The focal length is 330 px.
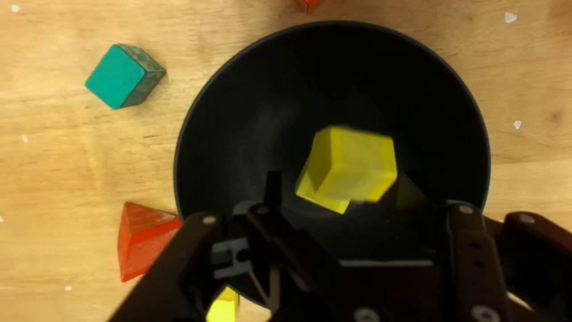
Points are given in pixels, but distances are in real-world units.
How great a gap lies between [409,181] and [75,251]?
26.3cm

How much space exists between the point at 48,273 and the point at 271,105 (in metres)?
0.23

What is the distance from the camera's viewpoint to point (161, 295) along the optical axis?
0.265ft

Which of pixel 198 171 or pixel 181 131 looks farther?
pixel 198 171

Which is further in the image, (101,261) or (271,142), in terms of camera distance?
(101,261)

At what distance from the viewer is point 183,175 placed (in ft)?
0.60

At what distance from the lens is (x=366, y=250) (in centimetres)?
23.3

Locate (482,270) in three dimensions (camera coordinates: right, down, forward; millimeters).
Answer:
(49, 27, 83)

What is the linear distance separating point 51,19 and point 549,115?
346 mm

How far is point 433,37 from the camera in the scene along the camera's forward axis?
217mm

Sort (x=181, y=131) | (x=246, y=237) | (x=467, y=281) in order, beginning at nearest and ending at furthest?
1. (x=467, y=281)
2. (x=246, y=237)
3. (x=181, y=131)

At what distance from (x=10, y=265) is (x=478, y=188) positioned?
352 millimetres

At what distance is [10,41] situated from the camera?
0.727ft

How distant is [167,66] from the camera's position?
22.5 cm

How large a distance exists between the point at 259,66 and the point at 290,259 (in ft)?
0.40

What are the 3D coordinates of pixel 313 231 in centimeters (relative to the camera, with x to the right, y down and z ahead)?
(2.0, 5.2, 24.8)

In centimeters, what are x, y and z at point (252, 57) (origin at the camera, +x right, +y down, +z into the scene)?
(-1.8, -5.3, 16.6)

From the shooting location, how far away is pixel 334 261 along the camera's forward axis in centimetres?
8.8

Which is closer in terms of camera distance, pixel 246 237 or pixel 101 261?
pixel 246 237

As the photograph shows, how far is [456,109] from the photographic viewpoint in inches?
6.80

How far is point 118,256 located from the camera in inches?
10.51

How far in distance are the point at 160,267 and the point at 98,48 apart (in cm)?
19.3

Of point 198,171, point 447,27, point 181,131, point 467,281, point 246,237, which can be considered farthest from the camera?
point 447,27
